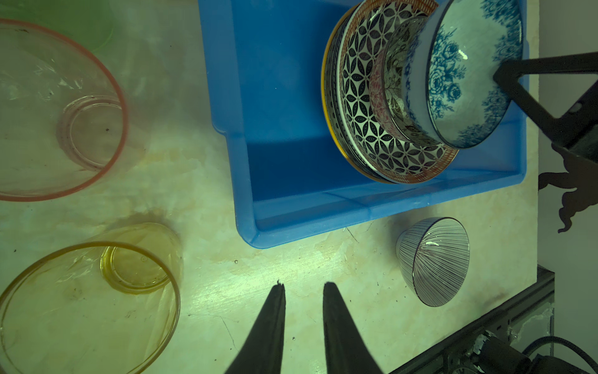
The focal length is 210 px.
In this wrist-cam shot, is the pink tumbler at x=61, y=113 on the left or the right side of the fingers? Left, that's it.
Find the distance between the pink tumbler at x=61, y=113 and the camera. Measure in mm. Estimated at 174 millimeters.
